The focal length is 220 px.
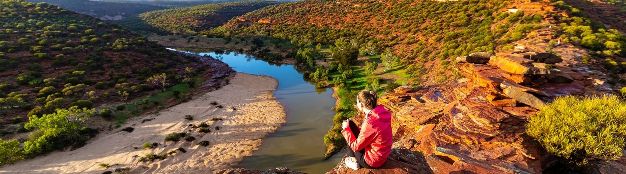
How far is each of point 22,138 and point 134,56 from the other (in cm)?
2919

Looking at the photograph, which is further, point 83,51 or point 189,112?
point 83,51

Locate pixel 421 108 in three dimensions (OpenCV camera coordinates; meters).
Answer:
(7.93, 1.58, 16.50)

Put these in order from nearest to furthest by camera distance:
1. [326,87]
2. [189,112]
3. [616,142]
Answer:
[616,142], [189,112], [326,87]

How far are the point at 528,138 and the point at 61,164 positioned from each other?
3264 cm

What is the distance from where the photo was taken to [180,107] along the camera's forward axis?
31719 millimetres

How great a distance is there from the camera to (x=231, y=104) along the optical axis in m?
33.5

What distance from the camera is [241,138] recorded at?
984 inches

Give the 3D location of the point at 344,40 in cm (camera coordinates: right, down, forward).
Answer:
(893, -1306, 6281)

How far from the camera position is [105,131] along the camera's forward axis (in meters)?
24.9

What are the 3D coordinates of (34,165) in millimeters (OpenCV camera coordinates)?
(-23753, 6683, 19141)

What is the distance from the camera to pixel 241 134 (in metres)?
25.7

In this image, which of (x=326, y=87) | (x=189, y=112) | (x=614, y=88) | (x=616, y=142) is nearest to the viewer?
(x=616, y=142)

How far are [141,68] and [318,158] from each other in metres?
42.2

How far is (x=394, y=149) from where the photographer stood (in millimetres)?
7238

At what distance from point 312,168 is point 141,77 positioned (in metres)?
37.8

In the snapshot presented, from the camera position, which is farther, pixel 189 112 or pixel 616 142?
pixel 189 112

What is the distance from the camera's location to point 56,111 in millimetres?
25391

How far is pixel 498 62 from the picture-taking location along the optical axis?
1354cm

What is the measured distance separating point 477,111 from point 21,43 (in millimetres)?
66097

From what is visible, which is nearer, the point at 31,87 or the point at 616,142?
the point at 616,142

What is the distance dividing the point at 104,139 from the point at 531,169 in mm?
33169

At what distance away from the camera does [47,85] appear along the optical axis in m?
32.1
